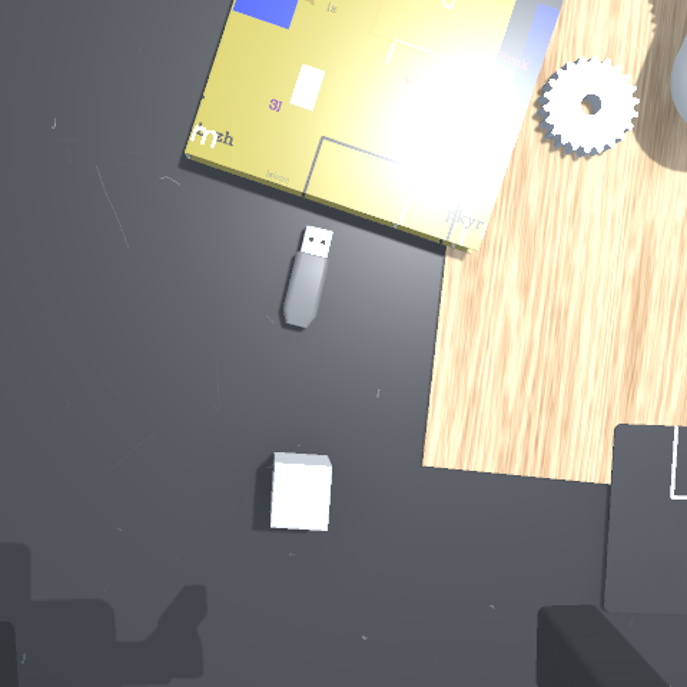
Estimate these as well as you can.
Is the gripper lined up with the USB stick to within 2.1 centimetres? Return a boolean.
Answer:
False
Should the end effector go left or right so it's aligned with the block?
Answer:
The block? right.
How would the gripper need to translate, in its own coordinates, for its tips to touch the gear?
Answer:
Move the gripper 14 centimetres right, 13 centimetres up and 22 centimetres forward.
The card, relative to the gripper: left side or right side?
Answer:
Should be right.
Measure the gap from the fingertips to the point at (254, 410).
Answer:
22 centimetres in a straight line.
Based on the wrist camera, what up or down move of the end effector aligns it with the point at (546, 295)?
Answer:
Move 4 centimetres up.
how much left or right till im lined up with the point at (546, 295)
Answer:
12 centimetres right.
